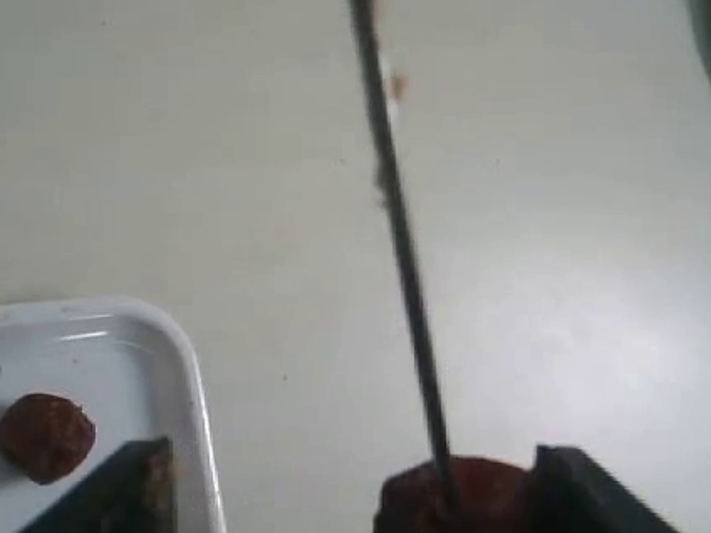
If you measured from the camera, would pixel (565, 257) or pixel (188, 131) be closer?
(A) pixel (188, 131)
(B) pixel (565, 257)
A

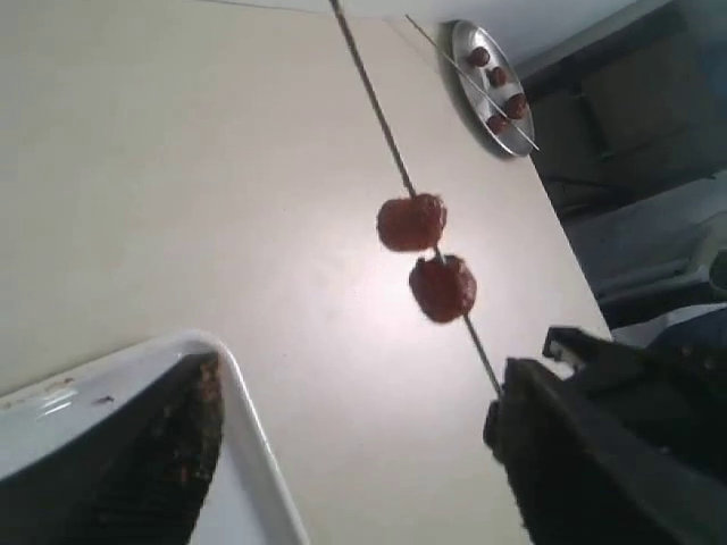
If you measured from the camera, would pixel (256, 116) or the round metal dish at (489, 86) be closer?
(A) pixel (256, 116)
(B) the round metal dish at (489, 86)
A

